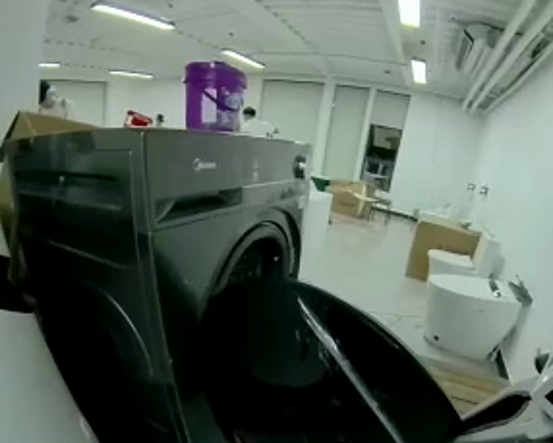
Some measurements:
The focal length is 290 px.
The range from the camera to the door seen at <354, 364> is 22cm.
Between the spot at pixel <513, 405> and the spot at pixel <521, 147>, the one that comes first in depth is the spot at pixel <513, 405>.
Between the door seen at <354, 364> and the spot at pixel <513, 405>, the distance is 16cm.
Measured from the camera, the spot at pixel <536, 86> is 226cm away.
